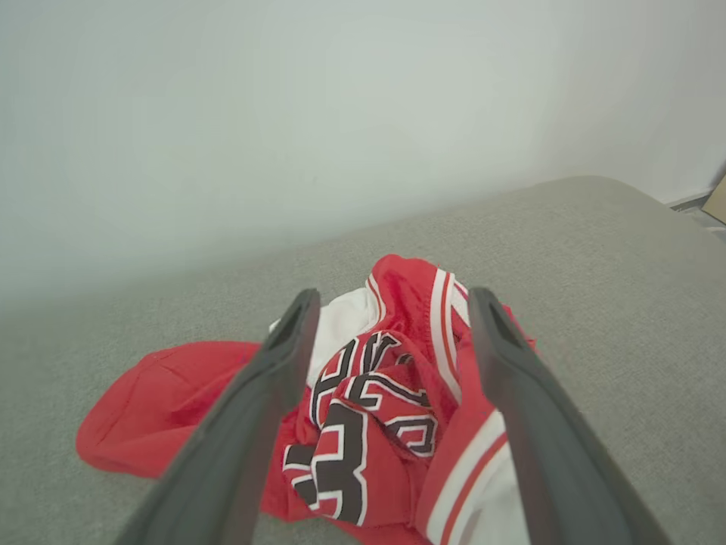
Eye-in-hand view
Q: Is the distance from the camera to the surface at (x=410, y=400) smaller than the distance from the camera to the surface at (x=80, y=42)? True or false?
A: true
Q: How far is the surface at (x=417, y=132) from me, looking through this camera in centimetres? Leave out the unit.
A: 56.4
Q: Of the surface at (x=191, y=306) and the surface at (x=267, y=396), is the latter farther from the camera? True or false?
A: false
